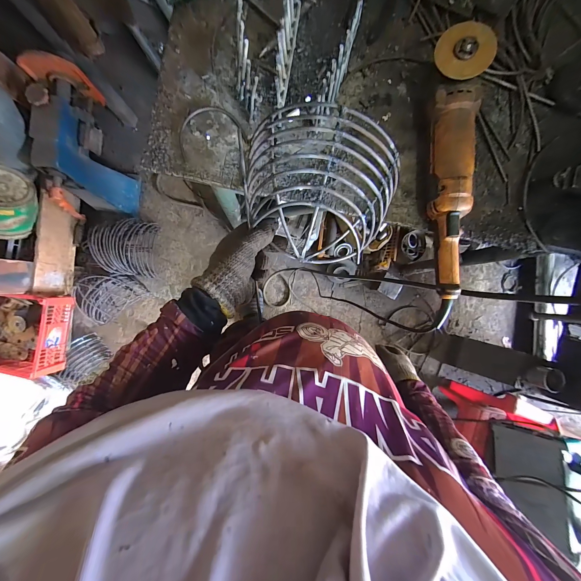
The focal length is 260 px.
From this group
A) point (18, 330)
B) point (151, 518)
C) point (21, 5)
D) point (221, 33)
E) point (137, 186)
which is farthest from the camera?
point (137, 186)

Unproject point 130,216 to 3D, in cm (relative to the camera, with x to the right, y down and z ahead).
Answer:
(-73.5, -34.1, 120.5)

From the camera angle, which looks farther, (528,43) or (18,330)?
(18,330)

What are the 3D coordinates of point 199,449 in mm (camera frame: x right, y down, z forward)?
(-59, 103, 170)

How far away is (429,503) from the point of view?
16.3cm

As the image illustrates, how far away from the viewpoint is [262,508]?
14.5cm

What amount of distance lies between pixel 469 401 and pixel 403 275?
639 millimetres

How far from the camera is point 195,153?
1.371ft

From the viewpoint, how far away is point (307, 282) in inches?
51.62

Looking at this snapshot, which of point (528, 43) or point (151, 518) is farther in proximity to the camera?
point (528, 43)

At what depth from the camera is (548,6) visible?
44.0 cm

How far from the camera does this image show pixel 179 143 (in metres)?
0.414

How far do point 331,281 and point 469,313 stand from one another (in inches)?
28.79

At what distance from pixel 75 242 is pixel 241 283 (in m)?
1.211

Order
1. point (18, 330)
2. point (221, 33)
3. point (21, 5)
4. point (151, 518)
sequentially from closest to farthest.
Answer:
point (151, 518) < point (221, 33) < point (21, 5) < point (18, 330)

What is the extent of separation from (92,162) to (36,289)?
539 millimetres

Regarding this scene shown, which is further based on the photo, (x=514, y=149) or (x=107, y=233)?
(x=107, y=233)

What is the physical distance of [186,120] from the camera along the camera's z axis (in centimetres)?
41.4

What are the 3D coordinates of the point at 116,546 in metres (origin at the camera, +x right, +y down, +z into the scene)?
(-0.080, 0.117, 0.120)

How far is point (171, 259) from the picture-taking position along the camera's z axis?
1307 millimetres

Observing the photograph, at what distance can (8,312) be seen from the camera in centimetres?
107.7

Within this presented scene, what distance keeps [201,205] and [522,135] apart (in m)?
1.199

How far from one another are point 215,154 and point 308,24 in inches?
10.70
